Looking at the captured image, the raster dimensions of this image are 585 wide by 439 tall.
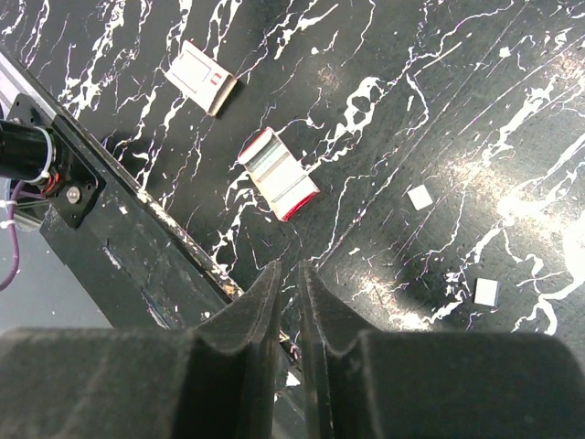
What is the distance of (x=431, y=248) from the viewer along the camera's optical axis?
0.25 m

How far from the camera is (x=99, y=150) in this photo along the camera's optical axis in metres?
0.39

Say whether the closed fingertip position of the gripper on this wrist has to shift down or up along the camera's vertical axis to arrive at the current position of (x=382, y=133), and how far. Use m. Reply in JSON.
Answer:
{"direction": "up", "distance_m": 0.086}

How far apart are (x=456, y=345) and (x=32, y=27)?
603mm

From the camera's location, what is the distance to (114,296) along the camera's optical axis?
37.5 centimetres

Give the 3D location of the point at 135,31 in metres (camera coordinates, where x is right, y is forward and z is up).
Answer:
(-0.166, 0.375, 0.202)

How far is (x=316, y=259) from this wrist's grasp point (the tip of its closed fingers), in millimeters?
135

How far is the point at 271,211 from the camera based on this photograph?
300 mm

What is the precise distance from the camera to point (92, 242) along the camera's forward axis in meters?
0.39

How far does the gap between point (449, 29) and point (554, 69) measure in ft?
0.23

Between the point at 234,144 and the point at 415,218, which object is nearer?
the point at 415,218

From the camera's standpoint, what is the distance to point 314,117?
0.29m

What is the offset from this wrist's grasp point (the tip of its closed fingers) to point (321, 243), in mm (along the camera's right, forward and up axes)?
(24, 132, 4)

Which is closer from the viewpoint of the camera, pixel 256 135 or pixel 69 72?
pixel 256 135

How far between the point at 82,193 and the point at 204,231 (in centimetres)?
17.0

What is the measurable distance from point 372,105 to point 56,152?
35.5cm

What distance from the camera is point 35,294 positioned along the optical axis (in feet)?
1.42

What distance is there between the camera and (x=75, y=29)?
417 millimetres

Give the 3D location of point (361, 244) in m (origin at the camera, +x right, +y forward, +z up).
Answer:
(0.051, 0.268, -0.016)

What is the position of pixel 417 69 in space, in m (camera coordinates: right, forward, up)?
(0.089, 0.255, 0.110)

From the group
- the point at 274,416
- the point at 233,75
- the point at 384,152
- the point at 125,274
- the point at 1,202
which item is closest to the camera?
the point at 384,152

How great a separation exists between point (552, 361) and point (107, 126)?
1.436ft

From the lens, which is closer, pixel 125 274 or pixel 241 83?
pixel 241 83

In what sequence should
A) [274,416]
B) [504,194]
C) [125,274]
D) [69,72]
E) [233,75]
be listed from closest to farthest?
1. [504,194]
2. [274,416]
3. [233,75]
4. [125,274]
5. [69,72]

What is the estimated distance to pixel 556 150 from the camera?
0.718 feet

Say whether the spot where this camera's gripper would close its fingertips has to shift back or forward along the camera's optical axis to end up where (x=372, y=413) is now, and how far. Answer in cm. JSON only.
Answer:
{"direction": "back", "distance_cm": 10.9}

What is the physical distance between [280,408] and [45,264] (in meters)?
0.33
